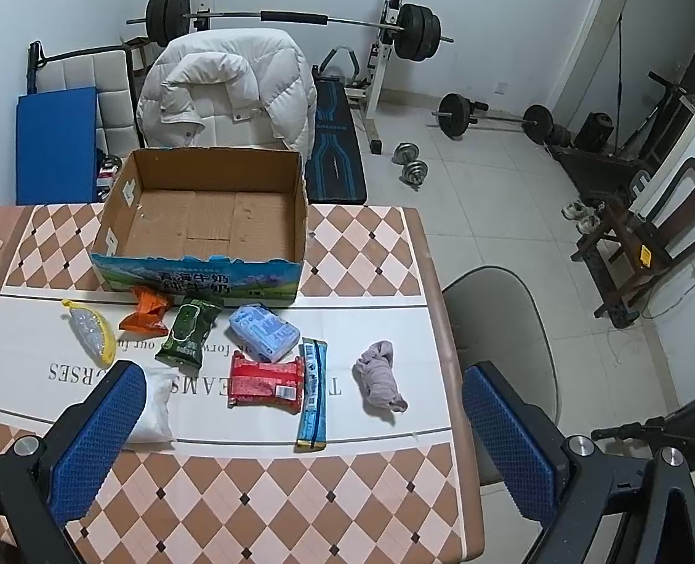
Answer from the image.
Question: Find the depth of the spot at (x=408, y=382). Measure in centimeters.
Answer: 59.0 centimeters.

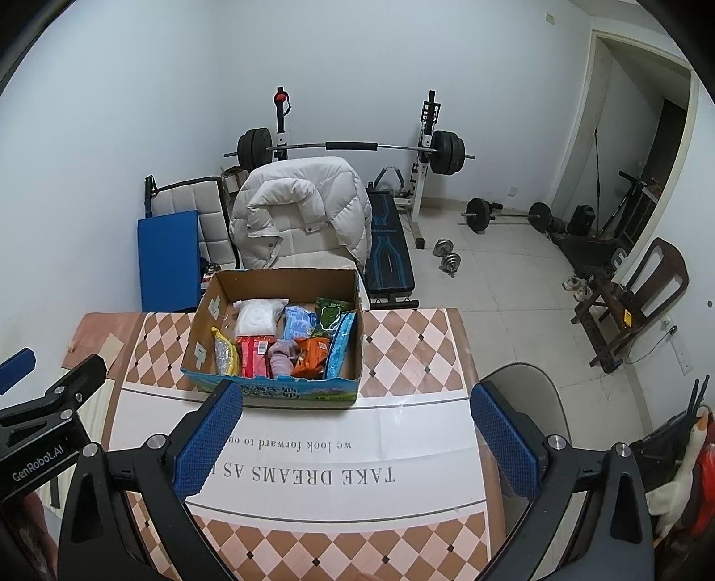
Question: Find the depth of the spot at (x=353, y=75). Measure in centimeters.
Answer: 141.7 centimeters.

